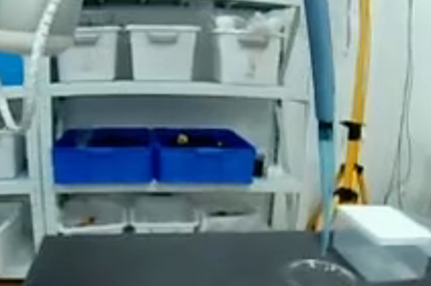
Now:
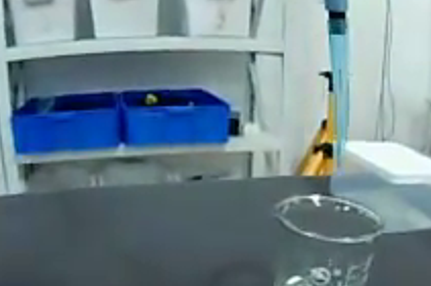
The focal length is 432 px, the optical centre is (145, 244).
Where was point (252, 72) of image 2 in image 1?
[278, 116]
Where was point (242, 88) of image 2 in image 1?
[268, 131]
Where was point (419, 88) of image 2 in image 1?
out of view
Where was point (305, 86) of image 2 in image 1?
hidden
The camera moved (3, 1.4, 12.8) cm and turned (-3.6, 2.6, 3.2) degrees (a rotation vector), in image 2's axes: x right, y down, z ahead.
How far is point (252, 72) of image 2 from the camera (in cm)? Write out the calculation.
Match in image 1: (278, 116)
Lens distortion: too large to triangulate
Estimated depth ≈ 200.6 cm
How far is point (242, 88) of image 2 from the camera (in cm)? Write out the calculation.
Match in image 1: (268, 131)
Lens distortion: too large to triangulate
Estimated depth ≈ 210.0 cm
